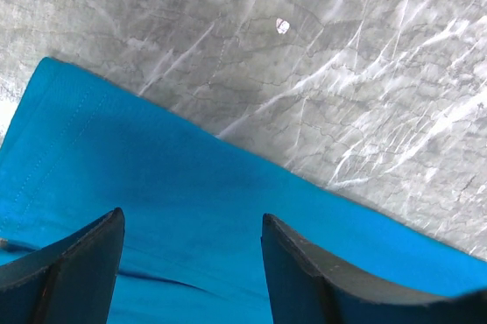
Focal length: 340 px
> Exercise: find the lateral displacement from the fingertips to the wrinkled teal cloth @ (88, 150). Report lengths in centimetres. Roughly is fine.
5 left
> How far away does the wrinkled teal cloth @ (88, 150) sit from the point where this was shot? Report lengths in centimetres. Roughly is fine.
17
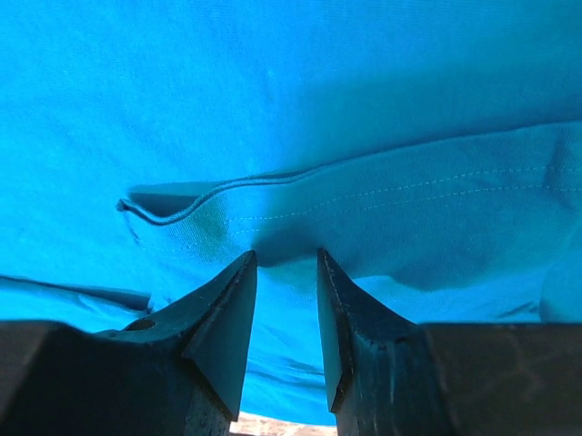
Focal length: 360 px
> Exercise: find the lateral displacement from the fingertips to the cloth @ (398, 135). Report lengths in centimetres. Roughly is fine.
4 right
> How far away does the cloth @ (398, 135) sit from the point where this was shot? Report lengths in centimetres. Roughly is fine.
11
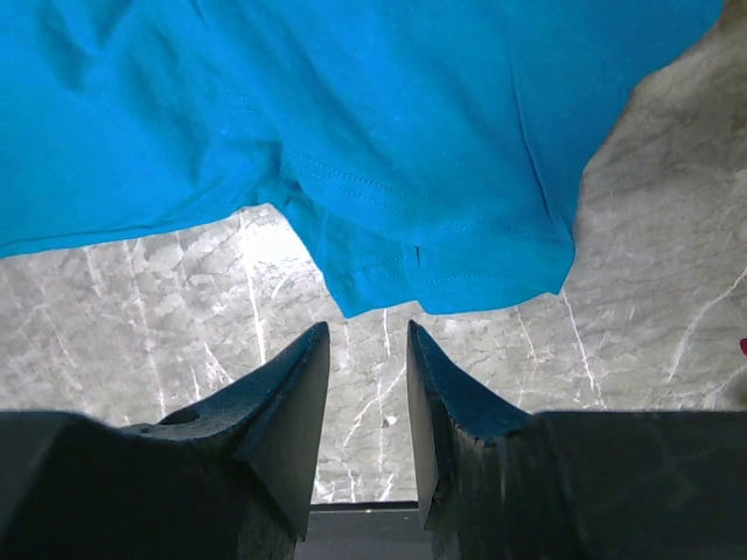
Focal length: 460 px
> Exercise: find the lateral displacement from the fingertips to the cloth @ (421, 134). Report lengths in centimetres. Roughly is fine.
2 right
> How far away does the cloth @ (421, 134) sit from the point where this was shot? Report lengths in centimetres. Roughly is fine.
19
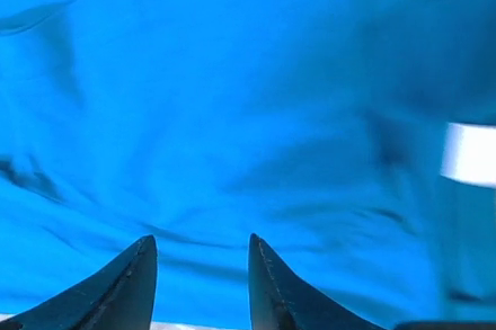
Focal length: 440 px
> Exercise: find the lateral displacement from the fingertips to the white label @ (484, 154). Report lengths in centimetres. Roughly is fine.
12 right
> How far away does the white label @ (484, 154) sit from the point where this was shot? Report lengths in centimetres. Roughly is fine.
19
